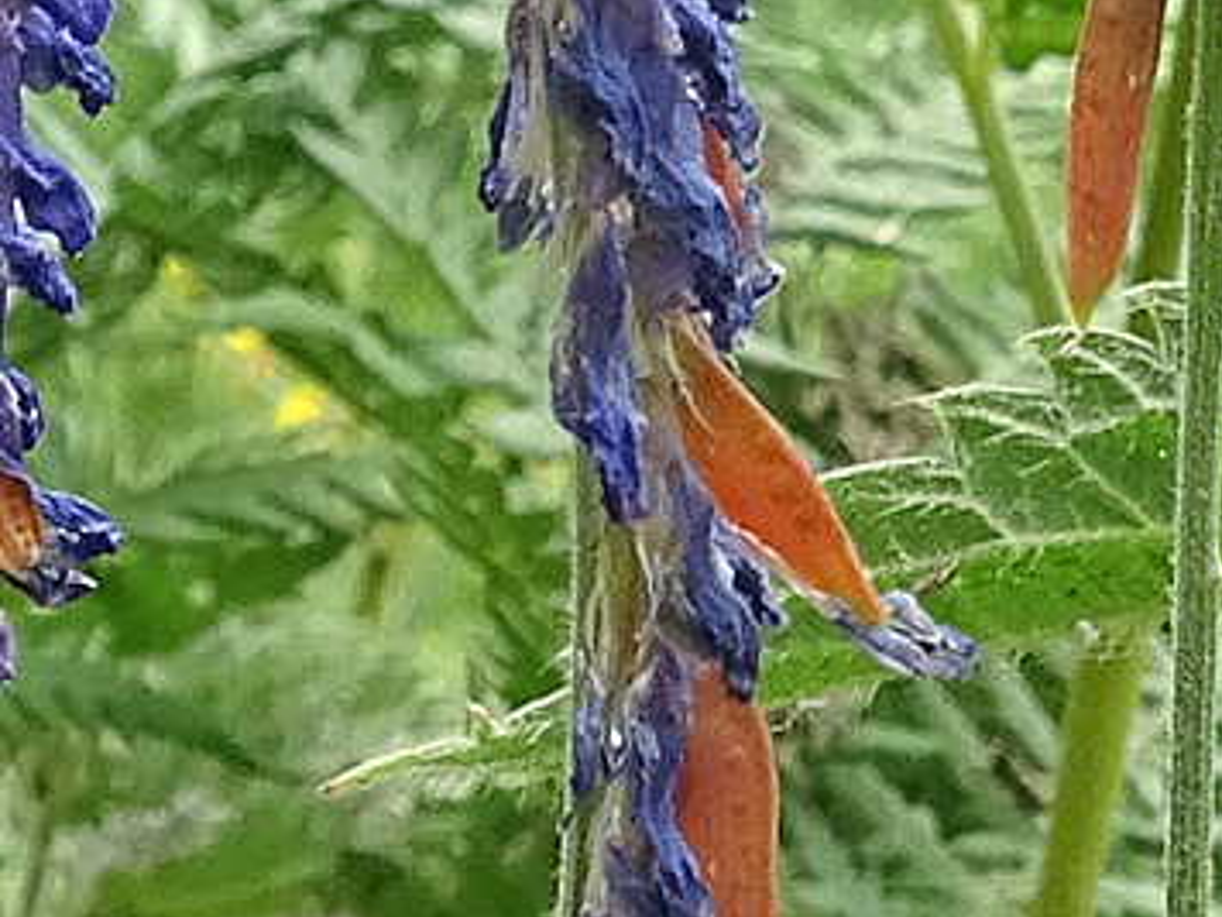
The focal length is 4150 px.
object width the wilted blue petal at <602, 379> (centimeters) ... 0.4
distance from camera to the wilted blue petal at <602, 379> (centimeters) ... 18.8
the wilted blue petal at <602, 379> span (centimeters) ... 1.2
